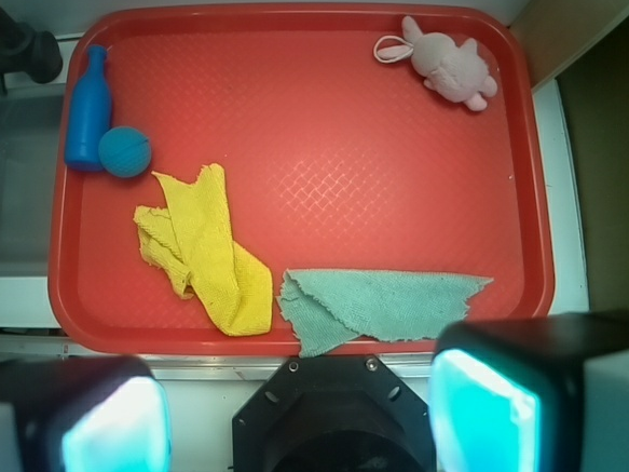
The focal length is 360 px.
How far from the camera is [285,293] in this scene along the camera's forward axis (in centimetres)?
28.5

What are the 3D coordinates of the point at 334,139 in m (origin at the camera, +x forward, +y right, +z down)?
(0.302, 0.017, -0.081)

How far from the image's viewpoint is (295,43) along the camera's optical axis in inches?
12.16

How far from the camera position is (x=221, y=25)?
0.304 meters

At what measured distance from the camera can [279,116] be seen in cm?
30.2

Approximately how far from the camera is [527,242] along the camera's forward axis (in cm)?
29.7

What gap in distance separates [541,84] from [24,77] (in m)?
0.474

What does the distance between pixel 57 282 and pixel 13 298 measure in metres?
0.063

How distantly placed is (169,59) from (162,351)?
0.817ft

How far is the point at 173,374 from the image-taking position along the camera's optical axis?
278mm

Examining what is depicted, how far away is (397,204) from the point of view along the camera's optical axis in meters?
0.298

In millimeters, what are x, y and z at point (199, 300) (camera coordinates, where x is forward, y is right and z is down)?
(284, -93, 52)

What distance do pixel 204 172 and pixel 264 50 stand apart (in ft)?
0.404

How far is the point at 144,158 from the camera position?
0.273 m

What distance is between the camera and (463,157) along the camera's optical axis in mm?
304

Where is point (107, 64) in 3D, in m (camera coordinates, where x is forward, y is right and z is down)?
(0.302, -0.187, -0.155)

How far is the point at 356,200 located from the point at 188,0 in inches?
8.99

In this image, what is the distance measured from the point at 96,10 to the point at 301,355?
348 millimetres

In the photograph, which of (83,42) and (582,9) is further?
(83,42)
